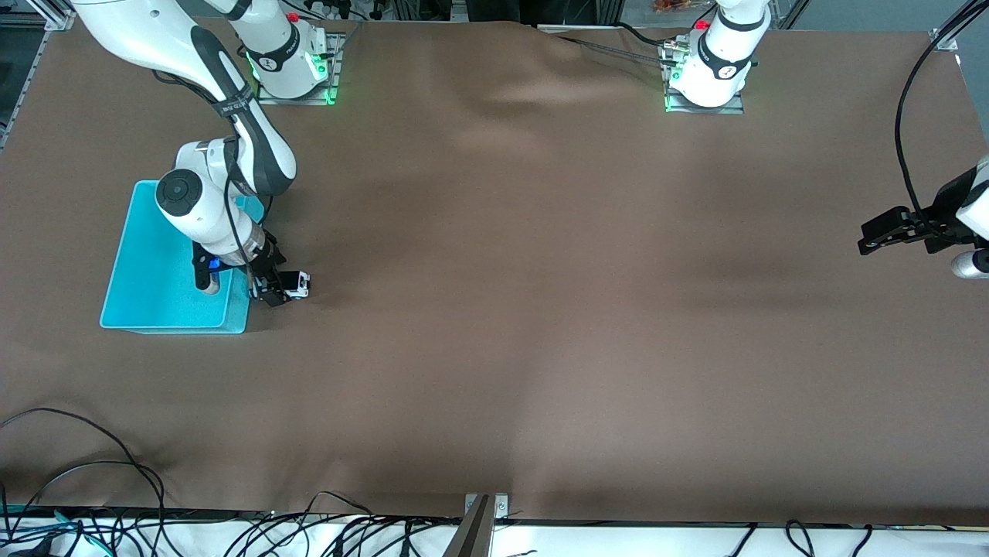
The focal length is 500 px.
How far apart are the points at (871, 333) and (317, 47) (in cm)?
143.6
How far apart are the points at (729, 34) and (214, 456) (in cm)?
135.5
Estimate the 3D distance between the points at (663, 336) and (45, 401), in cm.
127.7
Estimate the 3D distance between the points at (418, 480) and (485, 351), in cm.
28.0
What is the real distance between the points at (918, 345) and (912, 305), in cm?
8.8
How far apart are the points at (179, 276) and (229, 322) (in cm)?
20.1
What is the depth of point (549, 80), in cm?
124.3
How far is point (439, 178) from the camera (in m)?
1.19
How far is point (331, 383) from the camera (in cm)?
103.2
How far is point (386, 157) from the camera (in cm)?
119.7
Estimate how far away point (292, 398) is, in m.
1.02
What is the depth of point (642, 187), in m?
1.18
